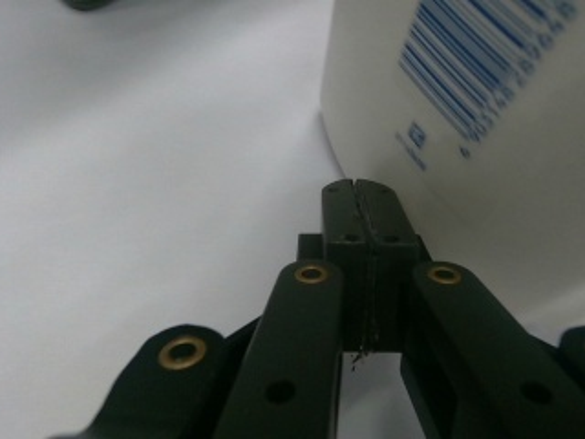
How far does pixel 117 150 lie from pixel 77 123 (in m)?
0.017

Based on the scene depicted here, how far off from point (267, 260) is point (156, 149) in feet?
0.166

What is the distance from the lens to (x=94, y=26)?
14.9 centimetres

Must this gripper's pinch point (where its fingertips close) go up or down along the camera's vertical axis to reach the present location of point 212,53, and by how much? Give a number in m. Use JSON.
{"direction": "up", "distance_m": 0.061}

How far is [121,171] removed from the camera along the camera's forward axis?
12.3 centimetres

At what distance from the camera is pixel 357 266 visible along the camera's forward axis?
0.248 ft

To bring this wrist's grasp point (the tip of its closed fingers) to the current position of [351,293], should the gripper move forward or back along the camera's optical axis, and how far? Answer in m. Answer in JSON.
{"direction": "back", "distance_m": 0.034}

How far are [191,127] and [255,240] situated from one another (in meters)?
0.045

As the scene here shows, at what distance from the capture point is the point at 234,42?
0.146m

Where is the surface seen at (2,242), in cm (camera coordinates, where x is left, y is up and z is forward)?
(7.7, -0.6, 11.3)

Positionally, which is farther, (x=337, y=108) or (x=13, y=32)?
(x=13, y=32)

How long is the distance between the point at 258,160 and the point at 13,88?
0.083 meters

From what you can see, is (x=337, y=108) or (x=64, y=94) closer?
(x=337, y=108)

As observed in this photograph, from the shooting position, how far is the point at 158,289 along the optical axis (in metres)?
0.107

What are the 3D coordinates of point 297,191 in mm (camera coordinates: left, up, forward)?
(-2, 9, 120)

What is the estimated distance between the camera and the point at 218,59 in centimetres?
14.3

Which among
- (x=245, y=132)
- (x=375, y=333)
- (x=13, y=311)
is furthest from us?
(x=245, y=132)

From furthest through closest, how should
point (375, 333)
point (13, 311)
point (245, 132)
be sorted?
point (245, 132) > point (13, 311) > point (375, 333)

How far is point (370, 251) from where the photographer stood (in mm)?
75

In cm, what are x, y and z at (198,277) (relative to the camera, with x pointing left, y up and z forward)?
(2.5, -1.5, 10.9)

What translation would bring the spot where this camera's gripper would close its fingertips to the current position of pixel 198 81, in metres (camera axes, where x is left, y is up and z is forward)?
(0.052, 0.049, 0.028)

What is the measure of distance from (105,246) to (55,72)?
2.68 inches

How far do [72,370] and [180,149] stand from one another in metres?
0.066

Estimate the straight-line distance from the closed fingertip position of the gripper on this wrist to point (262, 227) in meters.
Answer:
0.029

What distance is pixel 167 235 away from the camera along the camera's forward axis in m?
0.114

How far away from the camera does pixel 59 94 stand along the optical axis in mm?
135

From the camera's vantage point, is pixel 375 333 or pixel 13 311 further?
pixel 13 311
